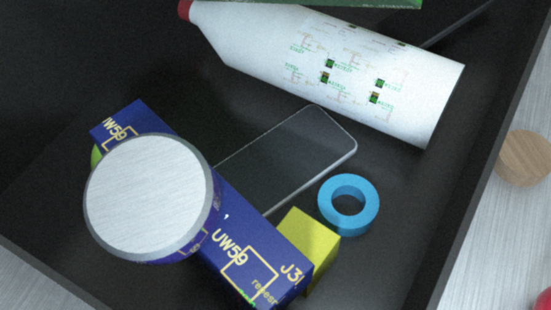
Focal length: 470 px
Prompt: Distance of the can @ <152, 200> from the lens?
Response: Approximately 29.6 cm.

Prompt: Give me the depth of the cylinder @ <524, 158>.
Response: Approximately 45.3 cm.

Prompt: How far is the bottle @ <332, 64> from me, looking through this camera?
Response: Approximately 44.7 cm.

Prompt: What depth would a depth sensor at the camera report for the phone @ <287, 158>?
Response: Approximately 47.5 cm.

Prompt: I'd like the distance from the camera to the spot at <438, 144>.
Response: Approximately 48.6 cm.

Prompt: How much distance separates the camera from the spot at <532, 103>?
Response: Approximately 51.3 cm.

